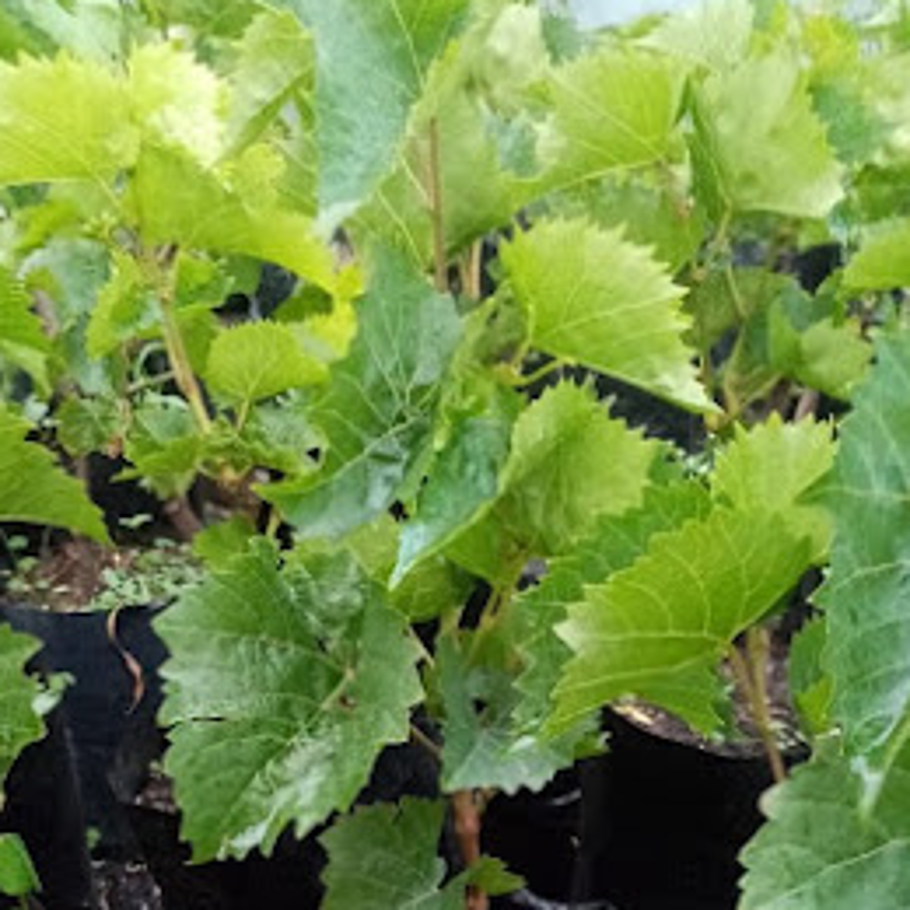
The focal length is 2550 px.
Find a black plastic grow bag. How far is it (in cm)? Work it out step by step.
Location: (103, 701)
Endpoints: (85, 614), (127, 848)
Size in the image = sqrt((127 - 85)^2 + (848 - 614)^2) = 238 px
True size: about 11.7 cm
Distance from the camera = focal length * true size / size in the image = 2550 * 11.7 / 238 = 125.4 cm
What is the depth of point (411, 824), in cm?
81.5
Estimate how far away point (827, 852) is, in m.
0.659
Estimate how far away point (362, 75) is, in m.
0.697
